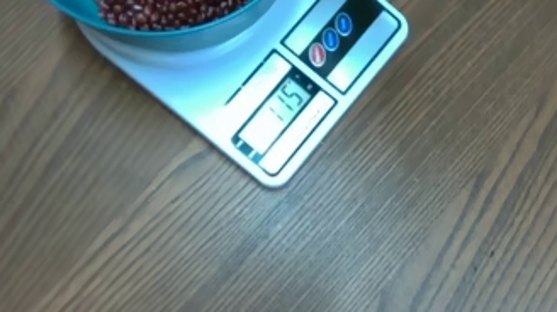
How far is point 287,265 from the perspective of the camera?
1.183 ft

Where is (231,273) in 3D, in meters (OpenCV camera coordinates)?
(-0.030, 0.077, 0.360)

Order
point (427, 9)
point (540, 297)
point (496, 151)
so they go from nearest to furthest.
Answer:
point (540, 297) → point (496, 151) → point (427, 9)

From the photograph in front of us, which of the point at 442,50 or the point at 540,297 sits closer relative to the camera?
the point at 540,297

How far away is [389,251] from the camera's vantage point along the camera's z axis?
361mm

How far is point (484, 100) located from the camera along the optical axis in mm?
384

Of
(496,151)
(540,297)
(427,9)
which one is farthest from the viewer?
(427,9)

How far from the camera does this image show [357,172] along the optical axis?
14.74 inches

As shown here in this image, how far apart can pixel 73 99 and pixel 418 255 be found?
257 millimetres

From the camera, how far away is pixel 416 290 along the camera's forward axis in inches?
13.98

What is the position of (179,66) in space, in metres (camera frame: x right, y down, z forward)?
(-0.063, -0.057, 0.364)

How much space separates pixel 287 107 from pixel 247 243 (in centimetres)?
9.3

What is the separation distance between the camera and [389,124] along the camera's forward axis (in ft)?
1.252

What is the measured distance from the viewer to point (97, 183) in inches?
14.79

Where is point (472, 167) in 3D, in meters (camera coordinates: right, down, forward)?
(0.135, 0.008, 0.373)

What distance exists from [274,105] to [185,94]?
5.7 centimetres

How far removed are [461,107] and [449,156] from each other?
37 mm

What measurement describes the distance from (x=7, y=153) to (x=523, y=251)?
0.353 meters

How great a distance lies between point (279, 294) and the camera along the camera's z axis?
1.171ft

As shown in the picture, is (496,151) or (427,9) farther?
(427,9)

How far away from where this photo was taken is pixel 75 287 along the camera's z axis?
0.361m

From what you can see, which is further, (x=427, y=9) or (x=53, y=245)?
(x=427, y=9)

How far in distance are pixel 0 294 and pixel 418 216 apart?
27.5 cm
